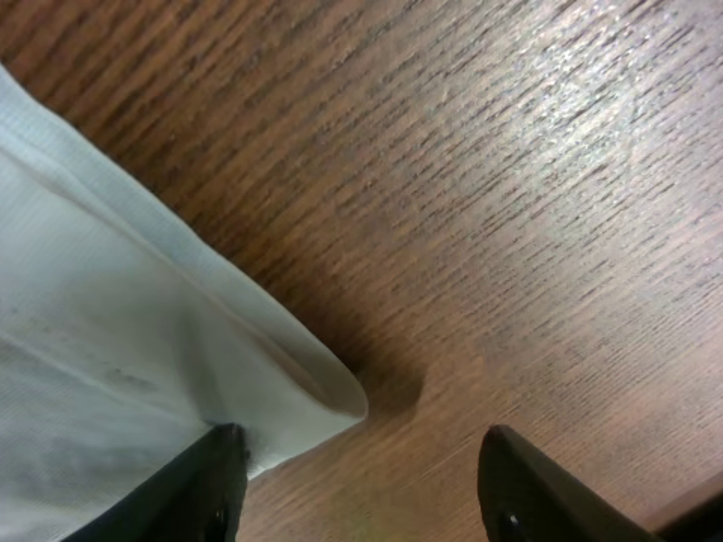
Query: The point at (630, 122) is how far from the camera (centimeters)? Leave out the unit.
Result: 8.2
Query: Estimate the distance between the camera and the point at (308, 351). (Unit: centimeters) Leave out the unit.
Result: 8.9
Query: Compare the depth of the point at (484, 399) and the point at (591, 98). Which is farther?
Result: point at (484, 399)
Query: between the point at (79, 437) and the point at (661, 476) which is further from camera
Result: point at (661, 476)
